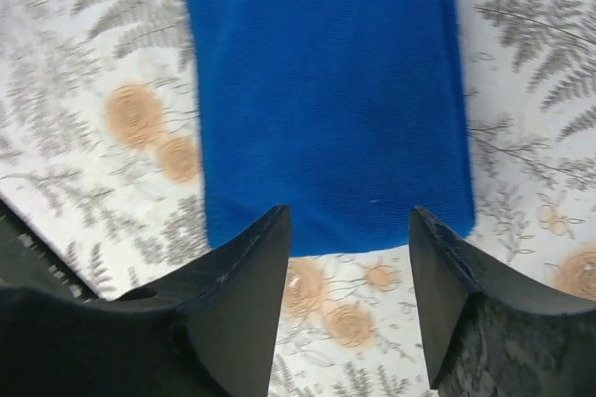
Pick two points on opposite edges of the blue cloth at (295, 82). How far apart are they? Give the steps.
Actual size ≈ 15.0 cm
Opposite edges: (199, 92), (458, 66)
Size in pixels = √((458 − 199)² + (92 − 66)²) = 260 px
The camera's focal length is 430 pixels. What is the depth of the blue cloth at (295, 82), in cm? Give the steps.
Distance from the camera = focal length × actual size ÷ size in pixels = 430 × 15.0 ÷ 260 = 24.8 cm
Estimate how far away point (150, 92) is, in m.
0.266
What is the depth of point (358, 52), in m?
0.235
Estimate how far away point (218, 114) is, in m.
0.256
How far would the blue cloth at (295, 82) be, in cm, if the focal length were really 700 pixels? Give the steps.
Distance from the camera = focal length × actual size ÷ size in pixels = 700 × 15.0 ÷ 260 = 40.4 cm
